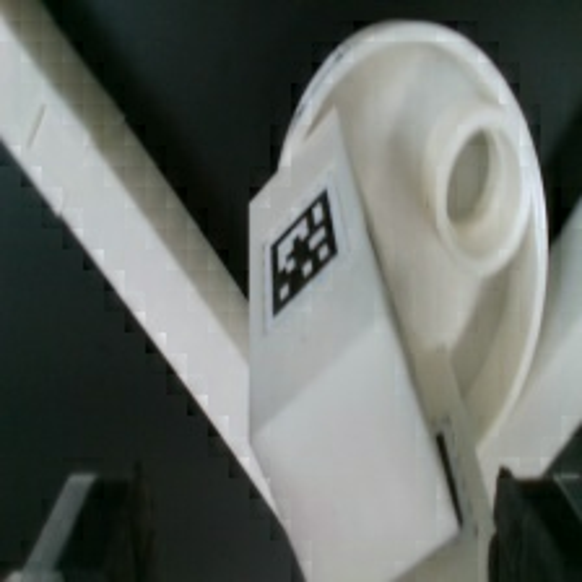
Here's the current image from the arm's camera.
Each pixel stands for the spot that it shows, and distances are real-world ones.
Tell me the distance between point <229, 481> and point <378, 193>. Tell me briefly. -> Looks like 10.5 centimetres.
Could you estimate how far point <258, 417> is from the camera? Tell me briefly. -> About 9.2 centimetres from the camera.
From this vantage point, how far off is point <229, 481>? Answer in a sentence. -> The camera is 20.0 centimetres from point <229, 481>.
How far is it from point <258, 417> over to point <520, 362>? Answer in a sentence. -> The distance is about 11.3 centimetres.
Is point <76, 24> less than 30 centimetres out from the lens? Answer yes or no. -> Yes
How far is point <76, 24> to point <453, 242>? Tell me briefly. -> Straight line: 15.1 centimetres.
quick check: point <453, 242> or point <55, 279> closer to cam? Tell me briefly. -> Closer: point <453, 242>
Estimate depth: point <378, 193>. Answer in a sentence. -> That's 16.7 centimetres.
